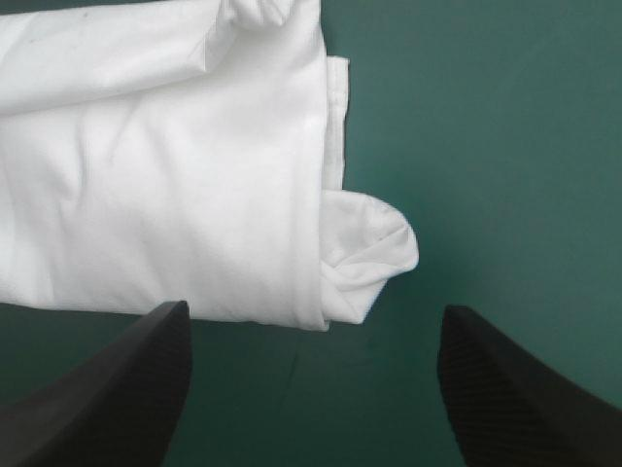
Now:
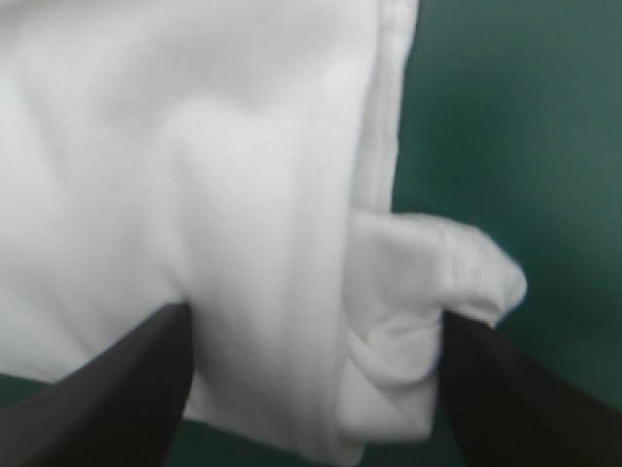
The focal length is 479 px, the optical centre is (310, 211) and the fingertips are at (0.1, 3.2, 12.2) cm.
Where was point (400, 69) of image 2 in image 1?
[342, 123]
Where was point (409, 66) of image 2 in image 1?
[347, 121]
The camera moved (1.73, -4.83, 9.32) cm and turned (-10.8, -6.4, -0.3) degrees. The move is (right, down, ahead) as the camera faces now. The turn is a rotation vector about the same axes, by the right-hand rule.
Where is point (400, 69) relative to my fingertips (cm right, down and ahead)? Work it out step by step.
Match in image 1: (342, 123)
Lens distortion: small
Corrected for the turn = (342, 123) rotated by (10.8, 6.4, 0.3) degrees = (401, 23)
Disparity in y = 23 - 69 = -46 px
Pixels from centre = 23 - 211 = -188 px
Depth = (focal length * move down - pixels from centre * move ahead) / disparity = (479 * (-4.83) - (-188) * 9.32) / (-46) = (-2313.57 - (-1752.16)) / (-46) = -561.41 / (-46) = 12.2 cm
Right of the camera = (x - centre x) * depth / focal length = (400 - 310) * 12.2 / 479 = 2.3 cm
Down from the camera = (y - centre y) * depth / focal length = (69 - 211) * 12.2 / 479 = -3.6 cm
Offset = (right, down, depth) - fingertips = (2.3, -3.6, 12.2) - (0.1, 3.2, 12.2) = (2.2, -6.8, 0.0) cm
Between the fingers? no
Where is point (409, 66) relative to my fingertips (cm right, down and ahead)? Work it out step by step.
Match in image 1: (347, 121)
Lens distortion: small
Corrected for the turn = (347, 121) rotated by (10.8, 6.4, 0.3) degrees = (406, 21)
Disparity in y = 21 - 66 = -45 px
Pixels from centre = 21 - 211 = -190 px
Depth = (focal length * move down - pixels from centre * move ahead) / disparity = (479 * (-4.83) - (-190) * 9.32) / (-45) = (-2313.57 - (-1770.8)) / (-45) = -542.77 / (-45) = 12.1 cm
Right of the camera = (x - centre x) * depth / focal length = (409 - 310) * 12.1 / 479 = 2.5 cm
Down from the camera = (y - centre y) * depth / focal length = (66 - 211) * 12.1 / 479 = -3.7 cm
Offset = (right, down, depth) - fingertips = (2.5, -3.7, 12.1) - (0.1, 3.2, 12.2) = (2.4, -6.9, -0.1) cm
Between the fingers? no
